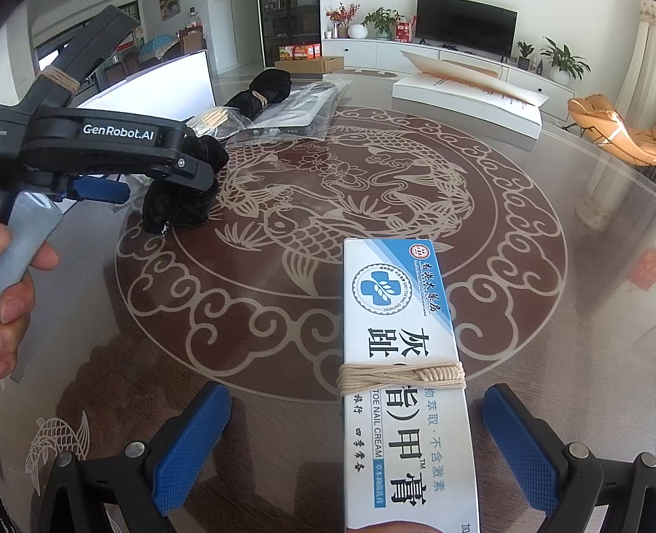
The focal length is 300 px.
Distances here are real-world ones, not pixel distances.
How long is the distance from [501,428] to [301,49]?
3289 millimetres

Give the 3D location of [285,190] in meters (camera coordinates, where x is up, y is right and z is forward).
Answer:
(0.059, -0.033, 0.226)

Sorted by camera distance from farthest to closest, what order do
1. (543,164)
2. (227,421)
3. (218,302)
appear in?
(543,164) > (218,302) > (227,421)

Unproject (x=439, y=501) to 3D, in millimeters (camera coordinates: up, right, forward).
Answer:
(-71, 33, 65)

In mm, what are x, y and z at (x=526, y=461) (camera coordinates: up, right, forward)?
(-59, 60, 62)

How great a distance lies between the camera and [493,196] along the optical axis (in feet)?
0.693

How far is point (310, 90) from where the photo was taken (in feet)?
1.138

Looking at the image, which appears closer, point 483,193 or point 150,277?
point 150,277

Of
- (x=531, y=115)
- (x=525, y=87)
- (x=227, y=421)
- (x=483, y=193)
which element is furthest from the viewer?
(x=525, y=87)

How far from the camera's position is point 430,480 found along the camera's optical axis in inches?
2.76

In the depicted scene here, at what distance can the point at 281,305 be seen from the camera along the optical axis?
6.08 inches

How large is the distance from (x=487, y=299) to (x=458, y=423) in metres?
0.087

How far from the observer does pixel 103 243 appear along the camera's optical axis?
214 millimetres

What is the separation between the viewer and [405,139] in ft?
0.920

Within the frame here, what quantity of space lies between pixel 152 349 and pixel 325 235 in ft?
0.409

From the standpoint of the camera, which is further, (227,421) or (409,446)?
(227,421)

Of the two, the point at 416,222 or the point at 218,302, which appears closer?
the point at 218,302

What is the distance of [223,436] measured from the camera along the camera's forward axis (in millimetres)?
109

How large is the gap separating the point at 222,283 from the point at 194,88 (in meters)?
0.324

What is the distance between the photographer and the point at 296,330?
14.4 centimetres

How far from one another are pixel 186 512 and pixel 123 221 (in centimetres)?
24.5

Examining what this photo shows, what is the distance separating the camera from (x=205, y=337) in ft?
0.474

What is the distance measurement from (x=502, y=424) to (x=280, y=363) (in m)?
0.099
